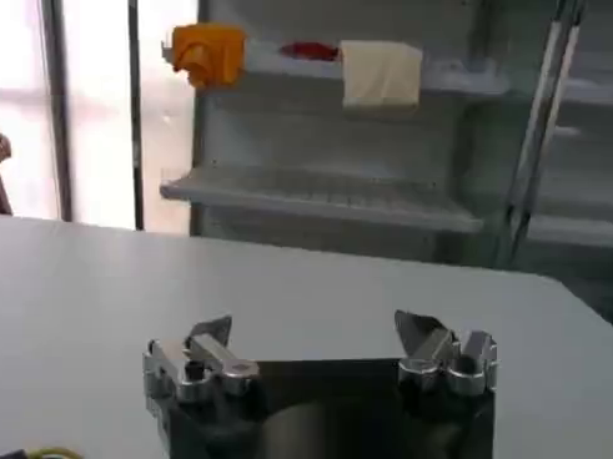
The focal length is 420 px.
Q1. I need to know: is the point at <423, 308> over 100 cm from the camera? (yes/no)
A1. No

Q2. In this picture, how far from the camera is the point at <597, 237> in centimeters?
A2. 112.1 cm.

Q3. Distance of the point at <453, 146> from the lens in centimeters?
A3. Approximately 143.9 cm.

